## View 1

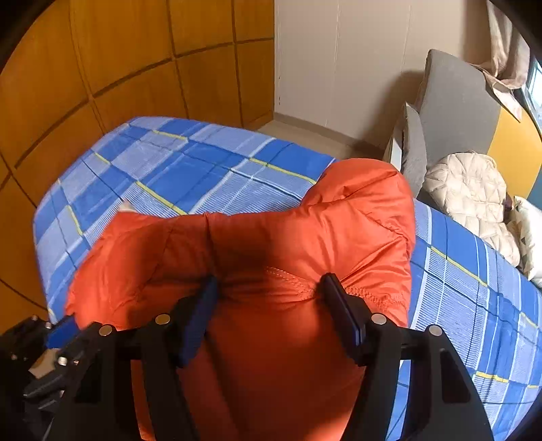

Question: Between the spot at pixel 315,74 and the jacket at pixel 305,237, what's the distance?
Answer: I get 1391 mm.

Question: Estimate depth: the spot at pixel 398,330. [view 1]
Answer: About 63 mm from the camera.

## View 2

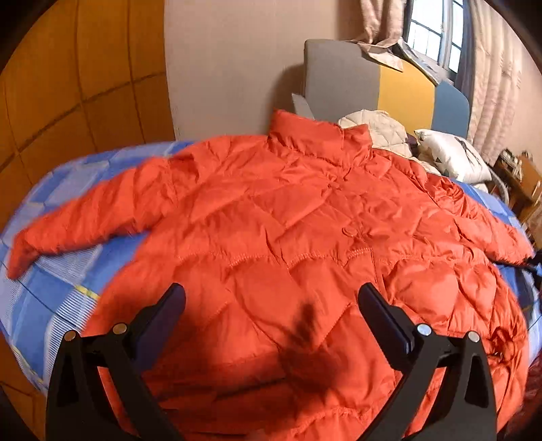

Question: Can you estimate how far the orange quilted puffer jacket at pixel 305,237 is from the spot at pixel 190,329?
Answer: About 141 mm apart.

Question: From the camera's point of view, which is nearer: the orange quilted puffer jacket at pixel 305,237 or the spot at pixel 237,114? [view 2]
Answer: It looks like the orange quilted puffer jacket at pixel 305,237 is nearer.

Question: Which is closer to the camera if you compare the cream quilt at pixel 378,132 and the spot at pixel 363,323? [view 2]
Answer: The spot at pixel 363,323 is nearer the lens.

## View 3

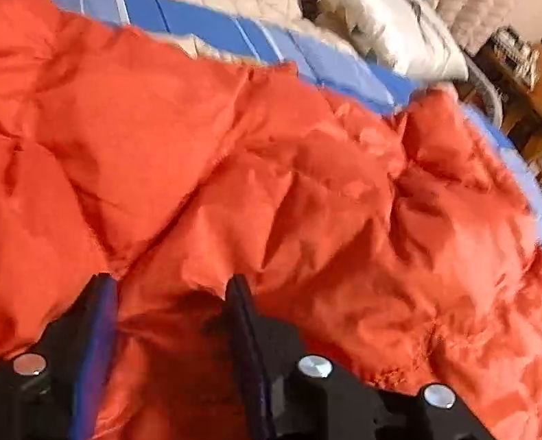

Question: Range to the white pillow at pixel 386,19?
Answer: Close to 861 mm.

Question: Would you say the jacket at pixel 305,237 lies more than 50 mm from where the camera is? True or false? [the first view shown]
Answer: true

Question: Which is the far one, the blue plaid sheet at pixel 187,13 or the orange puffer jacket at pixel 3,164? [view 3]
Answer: The blue plaid sheet is further away.

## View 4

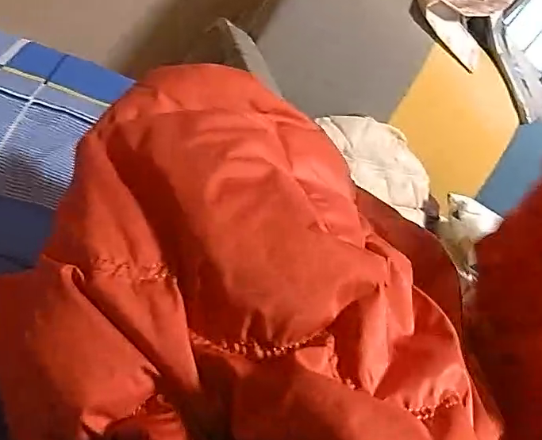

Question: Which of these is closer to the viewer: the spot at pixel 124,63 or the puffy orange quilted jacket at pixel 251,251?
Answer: The puffy orange quilted jacket at pixel 251,251 sits closer.

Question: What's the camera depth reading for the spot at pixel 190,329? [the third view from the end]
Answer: It's 146 mm away.

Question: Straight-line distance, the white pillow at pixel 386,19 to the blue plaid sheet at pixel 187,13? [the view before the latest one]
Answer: Best guess: 636 mm.

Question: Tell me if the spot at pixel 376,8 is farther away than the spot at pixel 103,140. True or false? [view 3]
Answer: true

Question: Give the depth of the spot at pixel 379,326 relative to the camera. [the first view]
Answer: Looks like 67 mm.

